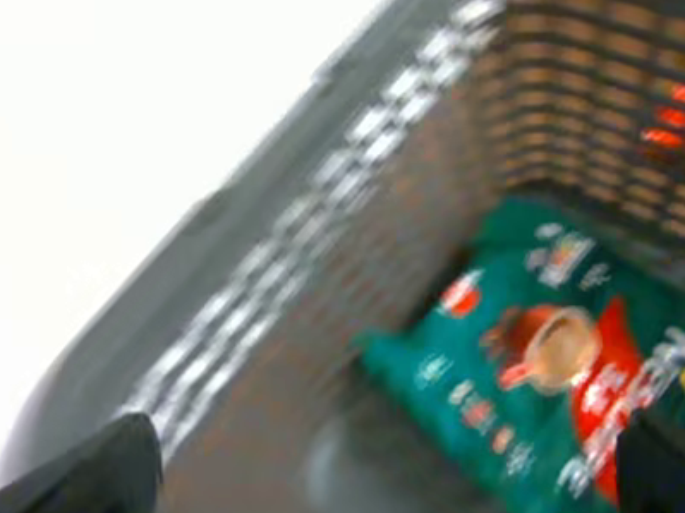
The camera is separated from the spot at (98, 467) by 79 mm.
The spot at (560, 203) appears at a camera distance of 500 mm.
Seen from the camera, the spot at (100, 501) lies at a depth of 80 mm.
